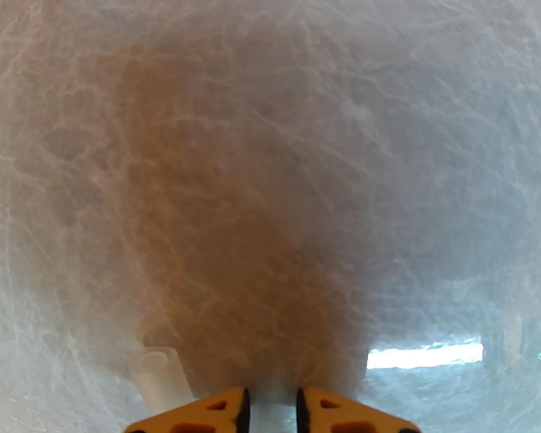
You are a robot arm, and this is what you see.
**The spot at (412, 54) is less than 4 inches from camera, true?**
Yes.

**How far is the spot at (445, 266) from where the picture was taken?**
3.1 inches.

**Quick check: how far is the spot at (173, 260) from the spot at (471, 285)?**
3.3 inches.

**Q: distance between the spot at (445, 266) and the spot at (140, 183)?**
3.3 inches.

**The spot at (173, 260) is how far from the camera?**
3.2 inches.

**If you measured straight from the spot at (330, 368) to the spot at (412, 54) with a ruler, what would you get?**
3.5 inches.

